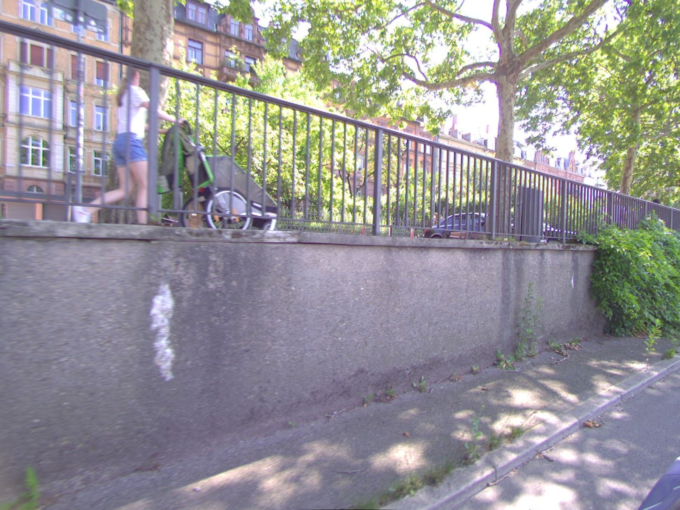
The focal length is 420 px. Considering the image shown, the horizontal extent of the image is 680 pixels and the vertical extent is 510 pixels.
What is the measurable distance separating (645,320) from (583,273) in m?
1.74

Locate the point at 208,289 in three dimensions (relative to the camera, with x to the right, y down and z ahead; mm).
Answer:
(-866, 222, 2828)

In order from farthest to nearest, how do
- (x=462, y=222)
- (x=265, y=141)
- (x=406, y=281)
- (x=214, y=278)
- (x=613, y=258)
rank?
1. (x=613, y=258)
2. (x=462, y=222)
3. (x=406, y=281)
4. (x=265, y=141)
5. (x=214, y=278)

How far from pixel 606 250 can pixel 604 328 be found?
4.33ft

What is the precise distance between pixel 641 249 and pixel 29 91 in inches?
312

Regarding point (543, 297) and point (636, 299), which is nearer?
point (543, 297)

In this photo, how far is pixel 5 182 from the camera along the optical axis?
226 centimetres

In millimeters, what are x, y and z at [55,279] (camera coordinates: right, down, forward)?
(-1513, 124, 2297)

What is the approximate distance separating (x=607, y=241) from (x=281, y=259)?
584 centimetres

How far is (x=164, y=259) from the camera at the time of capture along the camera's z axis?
2.65m

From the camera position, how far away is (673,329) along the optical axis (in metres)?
7.22

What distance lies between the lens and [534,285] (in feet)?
18.2

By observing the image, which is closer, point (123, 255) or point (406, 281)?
point (123, 255)

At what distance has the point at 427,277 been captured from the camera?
13.9ft

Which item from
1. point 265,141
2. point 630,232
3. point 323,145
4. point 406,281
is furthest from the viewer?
point 630,232

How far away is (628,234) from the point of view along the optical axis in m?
6.77

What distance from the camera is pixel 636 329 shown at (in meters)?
7.00

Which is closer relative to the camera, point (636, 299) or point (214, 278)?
point (214, 278)

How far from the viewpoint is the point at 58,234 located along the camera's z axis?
7.48 feet

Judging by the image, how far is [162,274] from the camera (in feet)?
8.64

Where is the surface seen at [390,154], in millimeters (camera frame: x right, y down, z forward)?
(498, -942, 4078)

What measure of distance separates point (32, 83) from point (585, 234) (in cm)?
720

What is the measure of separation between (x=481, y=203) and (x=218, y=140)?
327 cm
